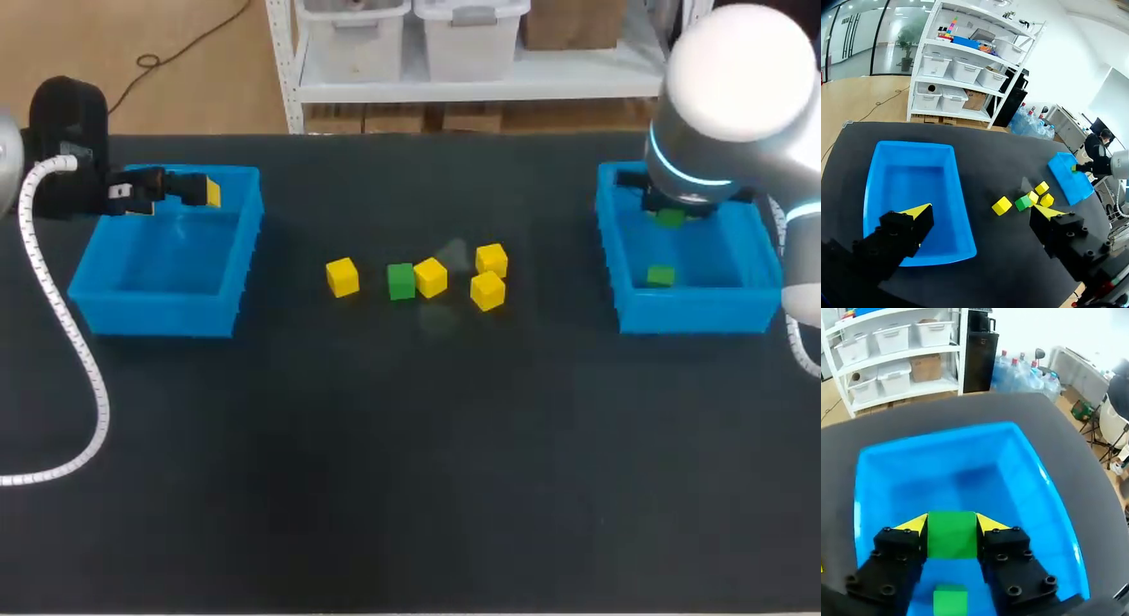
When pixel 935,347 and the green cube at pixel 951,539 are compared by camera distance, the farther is pixel 935,347.
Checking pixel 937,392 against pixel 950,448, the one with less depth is pixel 950,448.
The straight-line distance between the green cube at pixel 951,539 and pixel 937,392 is 143 cm.
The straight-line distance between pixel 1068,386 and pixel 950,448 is 272 cm.
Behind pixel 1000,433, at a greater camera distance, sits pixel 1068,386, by 186 cm.
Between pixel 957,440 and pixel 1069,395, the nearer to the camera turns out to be pixel 957,440.
